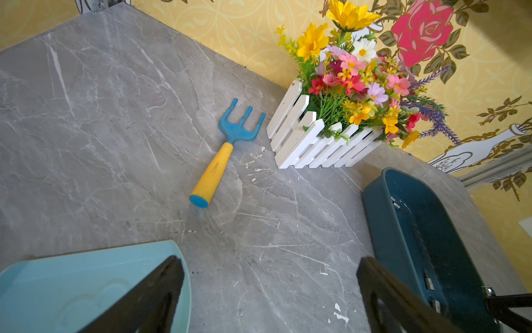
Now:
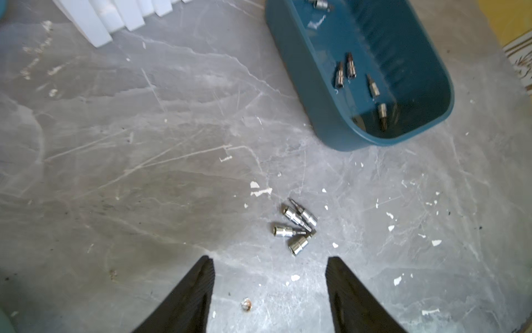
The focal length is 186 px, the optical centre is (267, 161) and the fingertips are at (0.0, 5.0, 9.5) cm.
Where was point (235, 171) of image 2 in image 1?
[327, 287]
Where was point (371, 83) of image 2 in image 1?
[427, 277]
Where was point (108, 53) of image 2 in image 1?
[282, 173]
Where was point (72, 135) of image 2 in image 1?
[253, 206]
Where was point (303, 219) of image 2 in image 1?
out of view
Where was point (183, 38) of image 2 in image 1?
[317, 184]
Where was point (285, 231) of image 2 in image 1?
out of view
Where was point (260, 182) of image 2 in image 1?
[342, 307]
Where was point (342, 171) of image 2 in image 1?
out of view
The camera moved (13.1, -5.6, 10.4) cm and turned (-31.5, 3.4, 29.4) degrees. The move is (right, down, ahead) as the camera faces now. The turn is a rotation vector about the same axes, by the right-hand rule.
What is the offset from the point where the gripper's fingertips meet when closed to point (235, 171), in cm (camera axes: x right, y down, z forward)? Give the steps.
In image 1: (327, 287)
Lens distortion: small
With the camera's turn undone = (327, 287) rotated by (31.5, -3.4, -29.4) degrees = (330, 138)
Shift in x = 330 - 235 = 95 px
Pixels from centre = 330 - 267 = 63 px
Depth = (focal length · move right - pixels from centre · move ahead) / shift = (186 · 13.1 - 63 · 10.4) / 95 = (2436.6 - 655.2) / 95 = 1781.4 / 95 = 18.8 cm
Right of the camera = (x - centre x) · depth / focal length = (235 - 267) · 18.8 / 186 = -3.2 cm
Down from the camera = (y - centre y) · depth / focal length = (171 - 161) · 18.8 / 186 = 1.0 cm
Offset = (right, down, depth) - fingertips = (-3.2, 1.0, 18.8) - (0.0, 5.0, 9.5) = (-3.2, -4.0, 9.3) cm
Would closing now pinch that exact spot? no
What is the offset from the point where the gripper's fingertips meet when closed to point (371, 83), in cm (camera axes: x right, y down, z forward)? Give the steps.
In image 1: (427, 277)
Lens distortion: small
With the camera's turn undone = (427, 277) rotated by (31.5, -3.4, -29.4) degrees = (409, 86)
Shift in x = 409 - 371 = 38 px
Pixels from centre = 409 - 267 = 142 px
Depth = (focal length · move right - pixels from centre · move ahead) / shift = (186 · 13.1 - 142 · 10.4) / 38 = (2436.6 - 1476.8) / 38 = 959.8 / 38 = 25.3 cm
Right of the camera ≈ 14.1 cm
Down from the camera ≈ -9.9 cm
Offset = (right, down, depth) - fingertips = (14.1, -9.9, 25.3) - (0.0, 5.0, 9.5) = (14.1, -14.9, 15.8) cm
Would closing now pinch that exact spot? no
